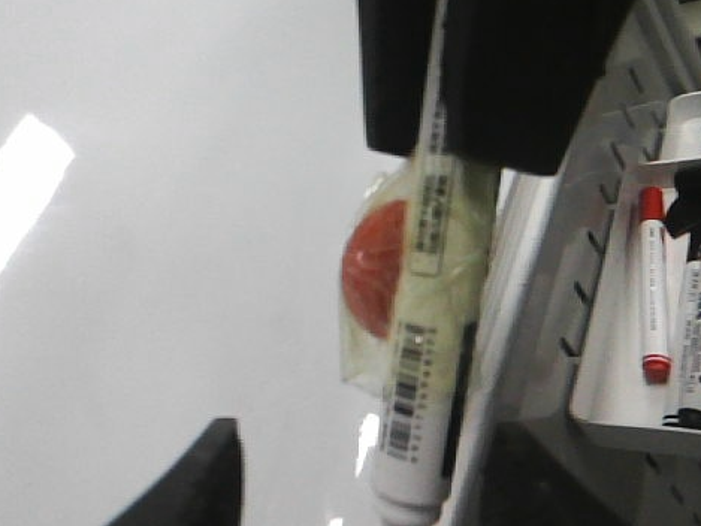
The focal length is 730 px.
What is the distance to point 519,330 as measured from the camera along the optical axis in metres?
0.27

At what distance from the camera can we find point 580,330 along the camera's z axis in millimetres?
421

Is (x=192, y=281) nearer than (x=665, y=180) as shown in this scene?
Yes

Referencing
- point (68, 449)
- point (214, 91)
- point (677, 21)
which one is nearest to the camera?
point (68, 449)

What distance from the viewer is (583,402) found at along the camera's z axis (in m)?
0.39

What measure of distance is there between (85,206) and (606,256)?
1.033ft

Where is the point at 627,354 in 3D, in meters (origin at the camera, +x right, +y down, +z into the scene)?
(0.156, 0.052, 0.415)

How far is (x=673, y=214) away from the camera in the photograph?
1.522 feet

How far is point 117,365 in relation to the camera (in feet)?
0.77

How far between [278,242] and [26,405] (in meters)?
0.10

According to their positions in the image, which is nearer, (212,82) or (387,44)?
(387,44)

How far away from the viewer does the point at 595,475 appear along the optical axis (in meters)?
0.41

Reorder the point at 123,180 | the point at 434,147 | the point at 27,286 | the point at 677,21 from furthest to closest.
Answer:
the point at 677,21, the point at 123,180, the point at 27,286, the point at 434,147

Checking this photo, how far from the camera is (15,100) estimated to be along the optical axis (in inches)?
10.85

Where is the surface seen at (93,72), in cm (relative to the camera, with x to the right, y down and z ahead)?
(-9.9, -7.3, 28.8)

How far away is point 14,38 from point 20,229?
86mm

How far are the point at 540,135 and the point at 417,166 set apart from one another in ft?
0.07

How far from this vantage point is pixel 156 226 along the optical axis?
26.1 centimetres

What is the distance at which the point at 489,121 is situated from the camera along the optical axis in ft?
0.35

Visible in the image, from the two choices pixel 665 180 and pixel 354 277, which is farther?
pixel 665 180

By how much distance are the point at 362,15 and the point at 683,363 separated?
327 millimetres

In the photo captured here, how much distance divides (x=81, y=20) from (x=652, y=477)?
41.2 centimetres

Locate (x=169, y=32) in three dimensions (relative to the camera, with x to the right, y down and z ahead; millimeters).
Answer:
(-74, -94, 304)
